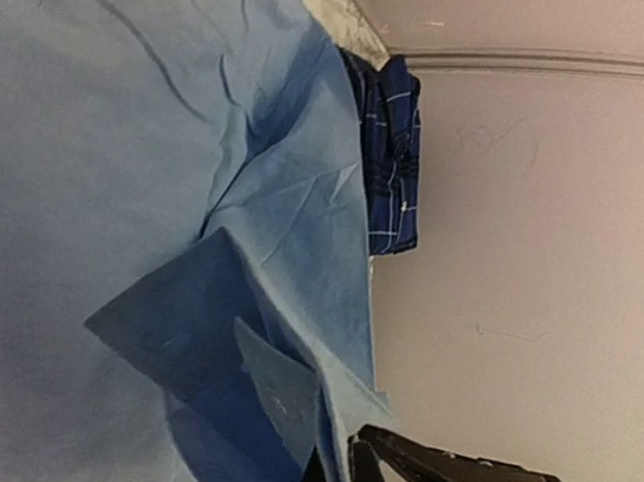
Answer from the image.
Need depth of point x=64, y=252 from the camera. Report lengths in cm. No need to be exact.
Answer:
About 23 cm from the camera.
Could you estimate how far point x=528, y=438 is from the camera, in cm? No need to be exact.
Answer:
It's 66 cm away.
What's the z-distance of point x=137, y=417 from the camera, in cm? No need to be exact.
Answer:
28 cm, roughly.
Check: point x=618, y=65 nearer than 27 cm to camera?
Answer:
Nope.
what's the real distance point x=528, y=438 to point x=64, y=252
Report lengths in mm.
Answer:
Just about 715 mm.
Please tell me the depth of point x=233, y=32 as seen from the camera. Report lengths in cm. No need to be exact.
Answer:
About 33 cm.
